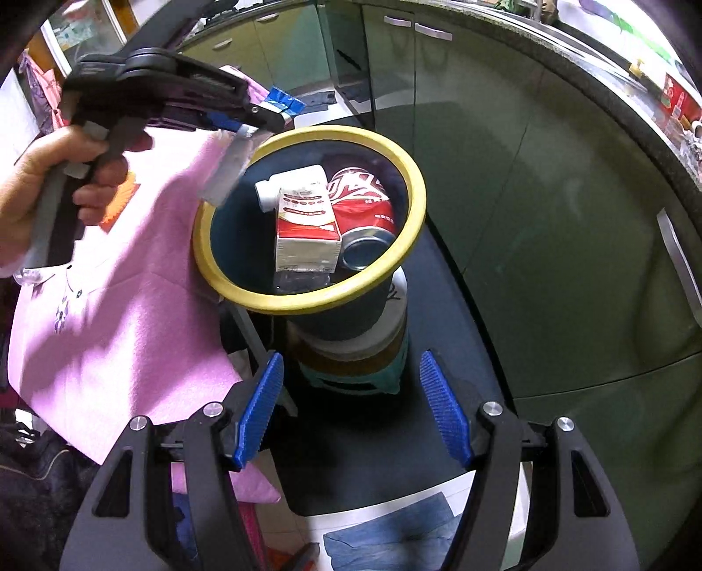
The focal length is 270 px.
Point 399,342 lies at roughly 51.1 cm from the camera.
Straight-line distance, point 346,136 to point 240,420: 31.1 cm.
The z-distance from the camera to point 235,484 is 21.0 cm.
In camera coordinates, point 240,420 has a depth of 7.1 cm.
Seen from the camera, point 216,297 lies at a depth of 27.0 cm.
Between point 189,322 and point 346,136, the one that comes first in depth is point 189,322.
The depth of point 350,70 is 105.0 cm.
